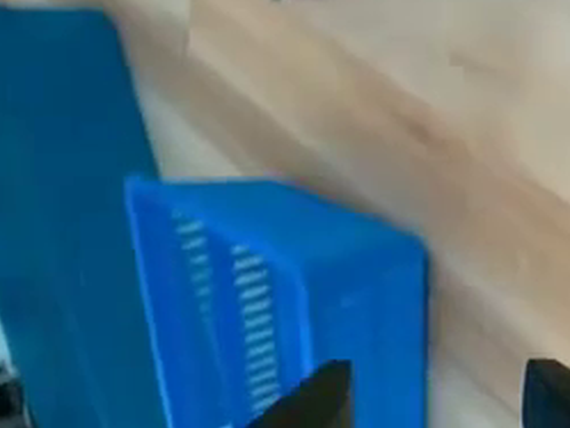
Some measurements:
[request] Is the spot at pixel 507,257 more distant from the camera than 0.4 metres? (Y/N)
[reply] N
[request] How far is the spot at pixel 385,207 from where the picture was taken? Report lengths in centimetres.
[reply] 25.1 centimetres
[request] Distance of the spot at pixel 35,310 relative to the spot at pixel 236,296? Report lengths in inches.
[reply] 10.7 inches
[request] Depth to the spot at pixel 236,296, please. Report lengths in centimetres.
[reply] 31.4 centimetres
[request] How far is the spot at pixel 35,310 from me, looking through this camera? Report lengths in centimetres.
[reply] 53.5 centimetres
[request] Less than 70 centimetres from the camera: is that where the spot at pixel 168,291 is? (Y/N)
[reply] Y
